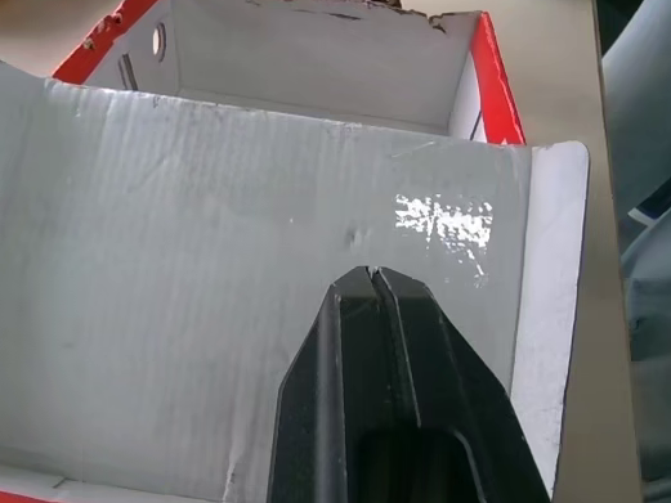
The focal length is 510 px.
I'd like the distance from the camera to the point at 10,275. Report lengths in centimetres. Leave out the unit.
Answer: 13.6
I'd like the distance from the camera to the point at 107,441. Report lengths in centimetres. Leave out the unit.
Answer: 12.7
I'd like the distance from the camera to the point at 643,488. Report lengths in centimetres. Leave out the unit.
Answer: 18.5
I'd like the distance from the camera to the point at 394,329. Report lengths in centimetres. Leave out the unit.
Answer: 7.0
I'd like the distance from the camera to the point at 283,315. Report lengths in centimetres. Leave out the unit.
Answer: 12.7
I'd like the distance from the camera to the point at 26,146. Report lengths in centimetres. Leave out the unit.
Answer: 14.4
